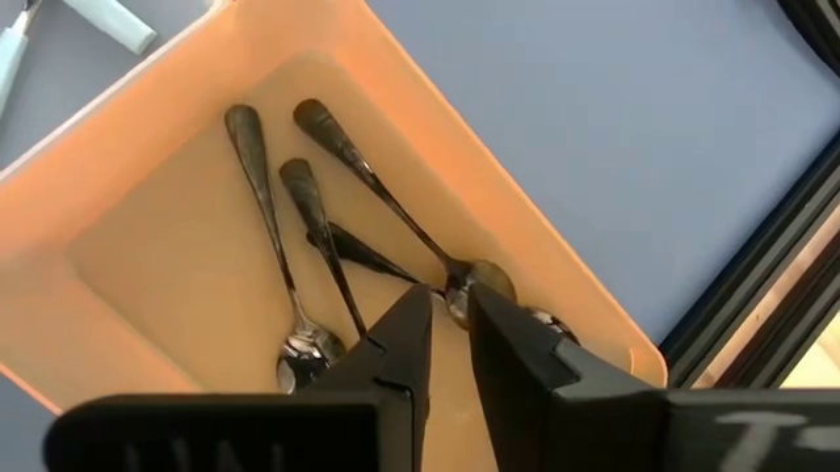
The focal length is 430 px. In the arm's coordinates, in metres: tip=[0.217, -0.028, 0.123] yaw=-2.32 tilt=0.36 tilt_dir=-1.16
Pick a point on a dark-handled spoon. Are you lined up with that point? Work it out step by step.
Dark-handled spoon: pixel (313, 349)
Where the gripper would land: (404, 262)
Offset right in the image ≈ -0.049 m
Offset up in the image ≈ -0.043 m
Image right, in the arm's axes = (cos(yaw), sin(yaw)) = (cos(-2.32), sin(-2.32)) = (-0.681, -0.732)
Image up, in the arm's axes = (-sin(yaw), cos(yaw)) = (0.732, -0.681)
Move = offset right · image right + offset up · image up = -0.049 · (-0.681, -0.732) + (-0.043) · (0.732, -0.681) = (0.002, 0.065) m
New position = tip + move = (0.217, -0.028) + (0.002, 0.065) = (0.219, 0.037) m
Length of the move = √(0.002² + 0.065²) = 0.065 m
Lined up (within 0.02 m)? 0.065 ≥ 0.02, so no
